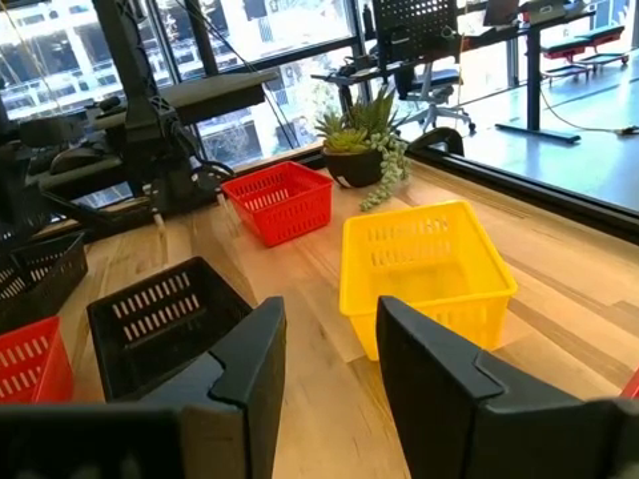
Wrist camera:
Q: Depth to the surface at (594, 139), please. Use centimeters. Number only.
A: 283.9
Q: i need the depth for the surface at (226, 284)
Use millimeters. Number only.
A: 365
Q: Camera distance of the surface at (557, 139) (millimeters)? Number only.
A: 2941
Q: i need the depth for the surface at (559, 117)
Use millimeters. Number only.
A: 3243
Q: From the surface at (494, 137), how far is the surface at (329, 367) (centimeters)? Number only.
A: 330.6
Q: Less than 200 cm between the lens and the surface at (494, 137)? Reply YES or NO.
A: NO.
